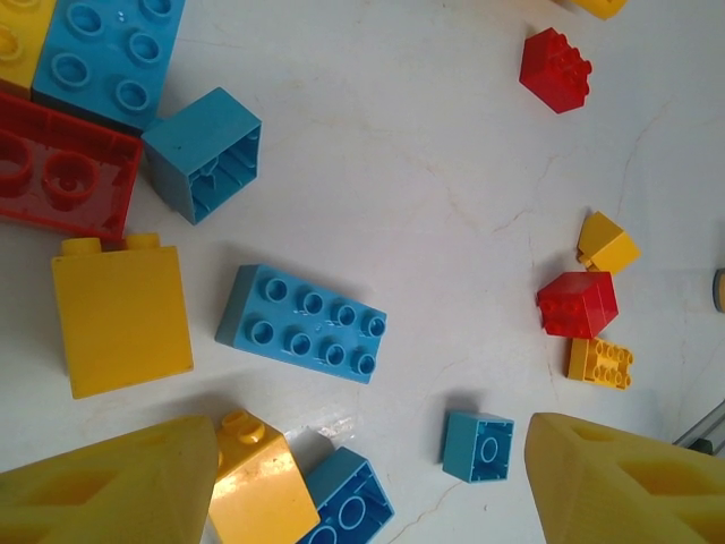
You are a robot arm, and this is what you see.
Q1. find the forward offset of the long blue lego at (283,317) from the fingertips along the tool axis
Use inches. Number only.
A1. 2.9

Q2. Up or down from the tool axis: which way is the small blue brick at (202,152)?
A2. up

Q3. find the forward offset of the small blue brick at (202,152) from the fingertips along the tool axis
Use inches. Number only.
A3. 2.6

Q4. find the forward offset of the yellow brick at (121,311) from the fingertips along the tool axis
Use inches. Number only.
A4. 1.4

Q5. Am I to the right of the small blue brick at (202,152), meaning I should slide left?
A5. Yes.

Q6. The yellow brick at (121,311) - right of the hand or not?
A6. No.

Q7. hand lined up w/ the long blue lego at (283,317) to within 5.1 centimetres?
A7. Yes.

